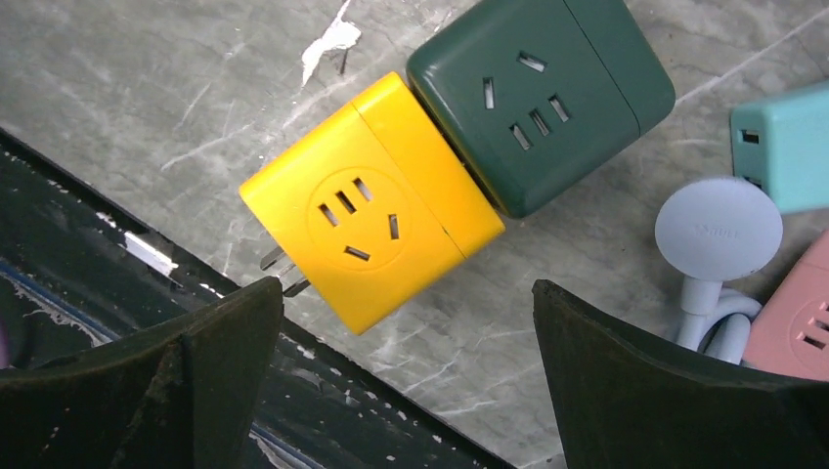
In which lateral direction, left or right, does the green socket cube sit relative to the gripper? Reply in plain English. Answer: right
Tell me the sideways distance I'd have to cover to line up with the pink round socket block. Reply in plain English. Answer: 13.8 cm right, approximately.
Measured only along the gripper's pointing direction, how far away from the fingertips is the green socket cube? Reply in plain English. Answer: 2.1 cm from the fingertips.
